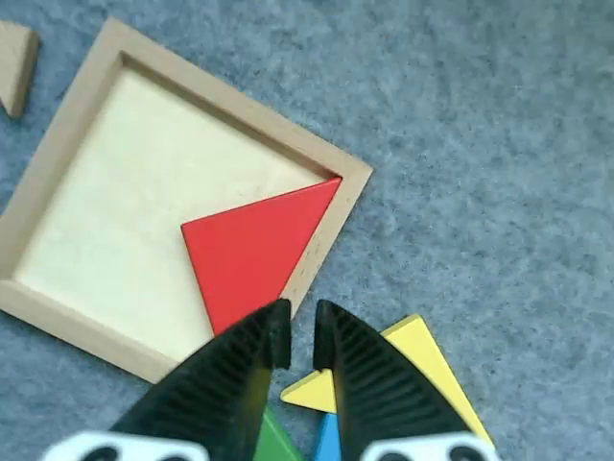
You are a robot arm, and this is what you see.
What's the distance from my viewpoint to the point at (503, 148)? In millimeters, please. About 191 millimeters.
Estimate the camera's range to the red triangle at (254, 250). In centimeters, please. It's about 17.6 centimeters away.
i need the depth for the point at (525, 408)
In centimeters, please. Depth: 19.4 centimeters.
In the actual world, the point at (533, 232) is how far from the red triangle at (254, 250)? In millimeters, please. Looks like 123 millimeters.
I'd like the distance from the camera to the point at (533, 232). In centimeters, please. It's about 19.3 centimeters away.
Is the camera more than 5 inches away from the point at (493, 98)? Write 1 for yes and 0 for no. 1
